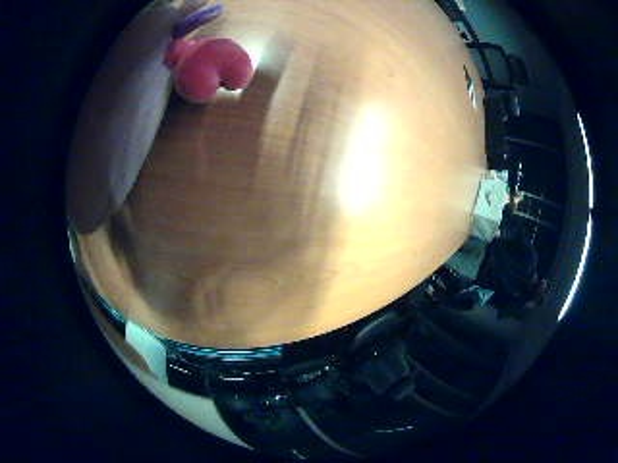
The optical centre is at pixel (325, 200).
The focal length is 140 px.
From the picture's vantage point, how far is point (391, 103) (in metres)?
0.123

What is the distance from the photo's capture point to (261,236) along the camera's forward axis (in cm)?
9.8

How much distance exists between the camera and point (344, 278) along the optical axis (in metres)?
0.154

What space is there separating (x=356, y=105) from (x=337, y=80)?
26mm

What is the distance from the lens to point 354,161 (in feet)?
0.392

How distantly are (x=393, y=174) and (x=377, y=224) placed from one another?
5.8cm

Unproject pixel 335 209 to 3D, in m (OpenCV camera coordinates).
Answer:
(0.007, 0.009, 0.123)

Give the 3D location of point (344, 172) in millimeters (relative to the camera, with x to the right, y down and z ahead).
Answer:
(15, -22, 118)

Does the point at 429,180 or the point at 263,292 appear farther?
the point at 429,180

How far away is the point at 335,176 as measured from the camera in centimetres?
11.5

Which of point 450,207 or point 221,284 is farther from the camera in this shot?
point 450,207

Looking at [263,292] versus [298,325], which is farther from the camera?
[298,325]

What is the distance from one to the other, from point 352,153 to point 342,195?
0.121 ft

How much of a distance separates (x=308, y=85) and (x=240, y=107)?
0.161 ft

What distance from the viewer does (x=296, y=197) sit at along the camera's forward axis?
0.104 metres

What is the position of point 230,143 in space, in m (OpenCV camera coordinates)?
(-0.059, -0.034, 0.075)

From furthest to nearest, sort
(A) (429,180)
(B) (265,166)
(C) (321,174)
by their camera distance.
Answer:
1. (A) (429,180)
2. (C) (321,174)
3. (B) (265,166)

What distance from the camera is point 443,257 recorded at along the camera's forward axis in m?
0.394

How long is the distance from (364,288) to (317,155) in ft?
0.613

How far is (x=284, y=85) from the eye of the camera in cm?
7.9

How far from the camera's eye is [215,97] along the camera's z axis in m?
0.061

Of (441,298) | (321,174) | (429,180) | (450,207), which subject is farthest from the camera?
(441,298)

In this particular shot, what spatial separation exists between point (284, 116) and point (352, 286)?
19.5cm
